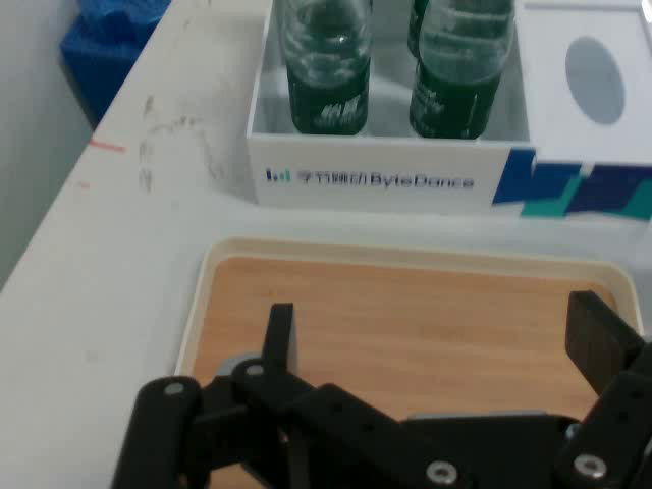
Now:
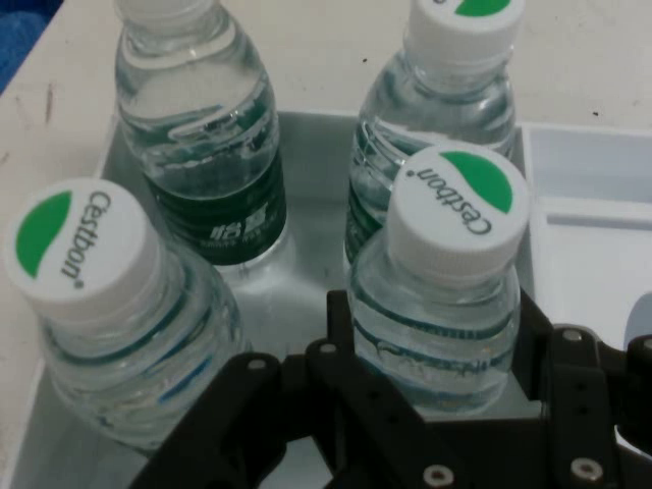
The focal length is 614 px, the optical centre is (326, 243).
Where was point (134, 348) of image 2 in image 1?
out of view
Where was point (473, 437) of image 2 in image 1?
on the gripper
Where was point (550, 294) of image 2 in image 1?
[526, 40]
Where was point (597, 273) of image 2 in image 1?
[552, 30]
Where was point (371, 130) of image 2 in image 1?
out of view
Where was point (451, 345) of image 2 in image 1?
out of view
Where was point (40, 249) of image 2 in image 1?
out of view
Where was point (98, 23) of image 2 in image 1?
out of view
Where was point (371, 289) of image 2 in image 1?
out of view
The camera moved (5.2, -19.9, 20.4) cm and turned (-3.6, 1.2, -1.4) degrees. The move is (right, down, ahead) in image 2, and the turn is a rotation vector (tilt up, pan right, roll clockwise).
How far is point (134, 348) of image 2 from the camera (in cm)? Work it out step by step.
Match in image 1: out of view, so can't triangulate
Estimated depth ≈ 15.9 cm
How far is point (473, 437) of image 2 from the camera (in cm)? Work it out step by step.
Match in image 1: it moves with the camera, so can't triangulate
Estimated depth ≈ 11.3 cm
